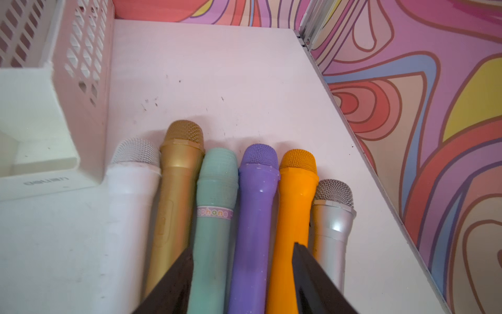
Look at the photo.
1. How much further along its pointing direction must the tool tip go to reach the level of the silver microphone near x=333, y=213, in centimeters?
8.4
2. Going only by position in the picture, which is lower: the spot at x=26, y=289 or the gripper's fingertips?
the spot at x=26, y=289
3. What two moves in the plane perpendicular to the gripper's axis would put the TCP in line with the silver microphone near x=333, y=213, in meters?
right: 0.097, then down: 0.048
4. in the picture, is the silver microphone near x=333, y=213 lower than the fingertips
no
